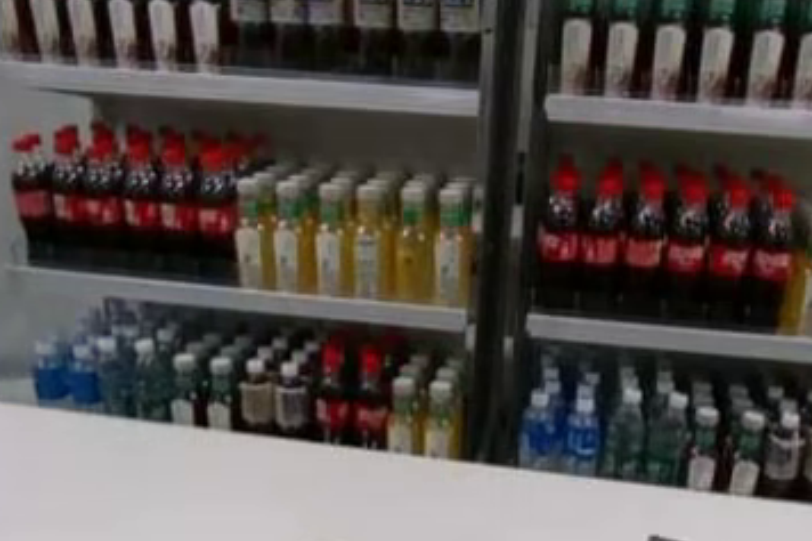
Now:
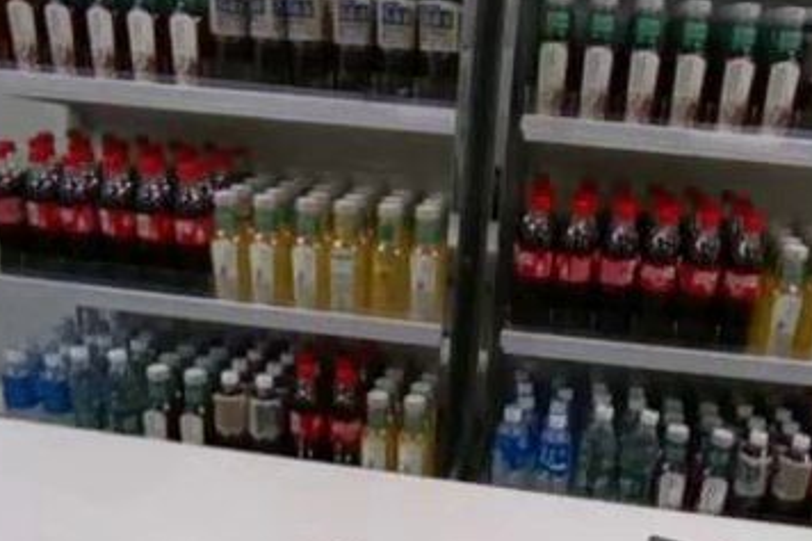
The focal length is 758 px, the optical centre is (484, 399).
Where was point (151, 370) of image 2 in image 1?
[178, 360]
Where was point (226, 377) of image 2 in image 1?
[252, 366]
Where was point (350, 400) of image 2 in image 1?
[375, 387]
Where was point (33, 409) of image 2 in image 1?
[62, 400]
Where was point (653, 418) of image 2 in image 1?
[682, 402]
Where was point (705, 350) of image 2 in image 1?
[735, 331]
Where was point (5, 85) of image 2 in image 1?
[30, 78]
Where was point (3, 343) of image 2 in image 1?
[33, 335]
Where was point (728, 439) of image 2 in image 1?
[759, 422]
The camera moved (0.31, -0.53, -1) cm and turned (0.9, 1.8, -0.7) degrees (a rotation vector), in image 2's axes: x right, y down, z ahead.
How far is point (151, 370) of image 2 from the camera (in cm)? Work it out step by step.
Same point in image 1: (178, 360)
Lens distortion: small
Without the rotation = (178, 360) rotated by (-0.9, -1.8, 0.7) degrees = (151, 368)
Shift in y = 368 - 370 = -2 px, too small to triangulate
Depth ≈ 144.9 cm
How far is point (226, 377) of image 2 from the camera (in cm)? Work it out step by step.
Same point in image 1: (252, 366)
Lens distortion: small
Without the rotation = (252, 366) rotated by (-0.9, -1.8, 0.7) degrees = (226, 375)
Shift in y = 375 - 377 = -2 px, too small to triangulate
Depth ≈ 143.9 cm
